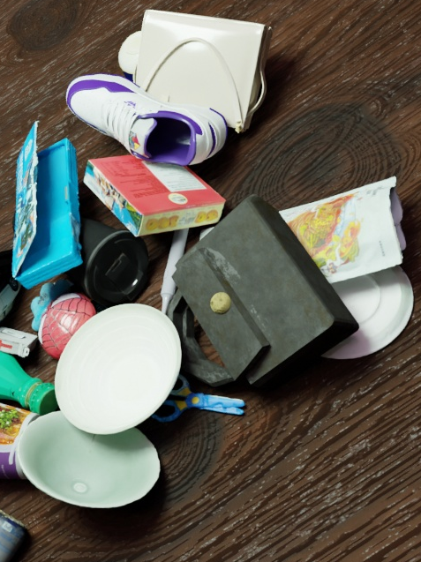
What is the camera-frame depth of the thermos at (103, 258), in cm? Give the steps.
Edge pixels: (125, 230), (98, 308)
Actual size across the view ≈ 11.8 cm
Size in pixels = √((125 - 98)² + (308 - 230)²) = 83 px
Focal length ≈ 810 px
Distance from the camera = focal length × actual size / size in pixels = 810 × 11.8 / 83 = 115.2 cm
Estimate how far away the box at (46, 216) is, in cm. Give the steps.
Edge pixels: (38, 122), (38, 285)
Actual size across the view ≈ 22.0 cm
Size in pixels = 285 - 122 = 163 px
Distance from the camera = focal length × actual size / size in pixels = 810 × 22.0 / 163 = 109.3 cm
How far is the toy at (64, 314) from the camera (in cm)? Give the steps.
Edge pixels: (84, 294), (41, 347)
Actual size across the view ≈ 9.3 cm
Size in pixels = √((84 - 41)² + (347 - 294)²) = 68 px
Distance from the camera = focal length × actual size / size in pixels = 810 × 9.3 / 68 = 110.8 cm
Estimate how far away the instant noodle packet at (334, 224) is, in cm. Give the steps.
Edge pixels: (278, 212), (395, 177)
Actual size across the view ≈ 15.4 cm
Size in pixels = √((395 - 278)² + (212 - 177)²) = 122 px
Distance from the camera = focal length × actual size / size in pixels = 810 × 15.4 / 122 = 102.2 cm
